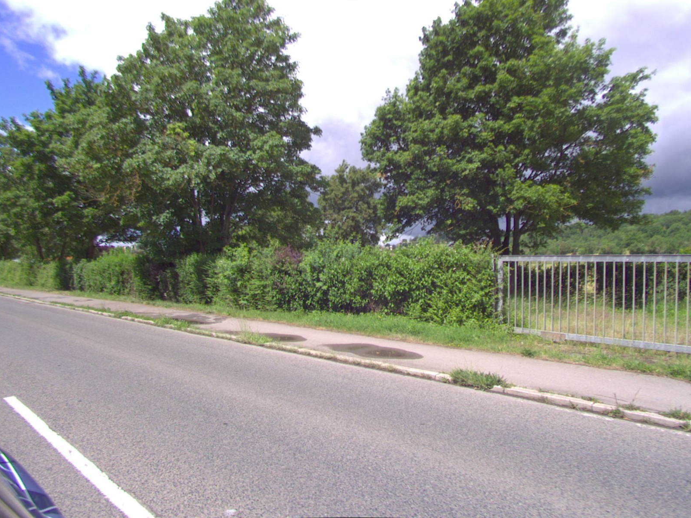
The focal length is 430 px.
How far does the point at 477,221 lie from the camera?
20.8 metres

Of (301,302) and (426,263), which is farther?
(301,302)

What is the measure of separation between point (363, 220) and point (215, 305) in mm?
23623

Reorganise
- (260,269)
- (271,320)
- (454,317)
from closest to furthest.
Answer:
(454,317)
(271,320)
(260,269)

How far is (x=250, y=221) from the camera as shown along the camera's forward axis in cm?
2208

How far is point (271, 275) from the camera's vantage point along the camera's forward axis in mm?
14197

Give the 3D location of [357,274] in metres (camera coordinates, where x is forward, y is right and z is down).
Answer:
(12.26, 0.34, 0.44)

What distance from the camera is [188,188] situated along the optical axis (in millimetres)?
18516

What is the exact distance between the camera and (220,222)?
2125 cm

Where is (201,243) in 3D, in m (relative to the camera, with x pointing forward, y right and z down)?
(19.81, -6.55, -0.67)

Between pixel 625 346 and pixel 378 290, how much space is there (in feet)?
18.6

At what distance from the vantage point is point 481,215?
2013cm

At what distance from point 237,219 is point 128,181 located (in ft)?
20.4

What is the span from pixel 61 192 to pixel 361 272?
1127 inches

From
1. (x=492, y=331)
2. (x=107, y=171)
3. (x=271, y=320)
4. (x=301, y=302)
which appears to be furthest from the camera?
(x=107, y=171)

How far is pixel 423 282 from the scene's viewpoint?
1118 centimetres

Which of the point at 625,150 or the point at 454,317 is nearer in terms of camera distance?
the point at 454,317

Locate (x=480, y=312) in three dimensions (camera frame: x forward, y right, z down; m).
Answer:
(9.78, 3.08, 1.18)

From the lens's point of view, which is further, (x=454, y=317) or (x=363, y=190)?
(x=363, y=190)

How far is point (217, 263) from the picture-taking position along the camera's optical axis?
17.1m

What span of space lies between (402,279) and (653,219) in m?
11.4

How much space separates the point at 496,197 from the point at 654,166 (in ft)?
18.8

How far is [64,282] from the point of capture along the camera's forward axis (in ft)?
99.2
